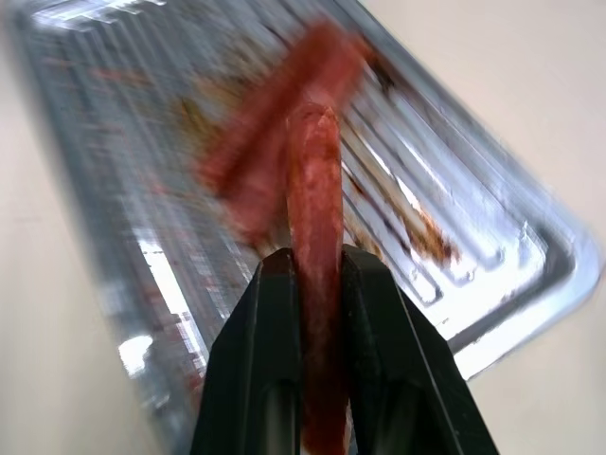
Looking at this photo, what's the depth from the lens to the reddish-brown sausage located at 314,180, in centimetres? 8.8
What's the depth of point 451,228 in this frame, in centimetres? 14.4
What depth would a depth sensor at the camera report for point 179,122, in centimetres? 17.5
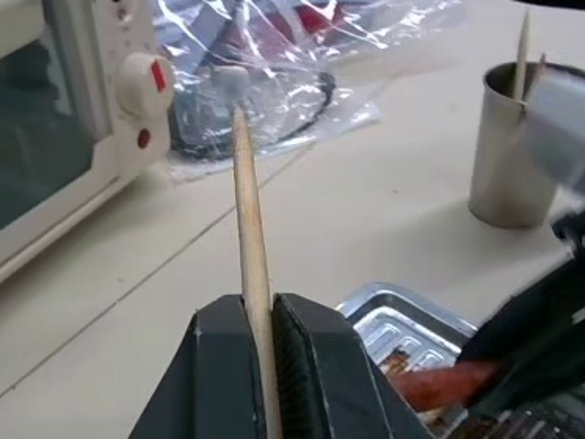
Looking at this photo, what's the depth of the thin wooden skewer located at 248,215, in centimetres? 12.7
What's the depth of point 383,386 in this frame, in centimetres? 7.4
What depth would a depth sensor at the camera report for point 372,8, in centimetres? 59.5
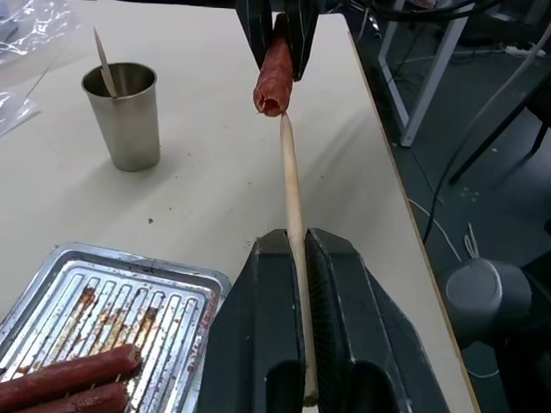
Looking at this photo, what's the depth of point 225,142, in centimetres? 42.5
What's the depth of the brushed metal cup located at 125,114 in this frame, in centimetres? 33.8
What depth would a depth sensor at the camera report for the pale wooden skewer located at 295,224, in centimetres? 10.0
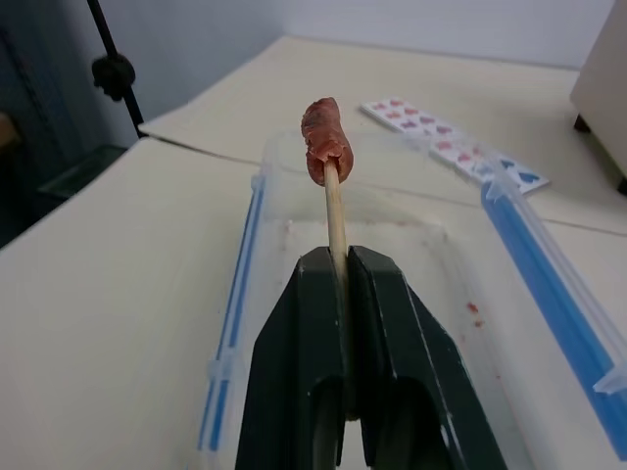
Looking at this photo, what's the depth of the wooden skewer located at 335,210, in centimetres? 11.0
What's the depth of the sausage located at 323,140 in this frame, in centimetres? 13.5
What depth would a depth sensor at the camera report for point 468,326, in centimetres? 22.2
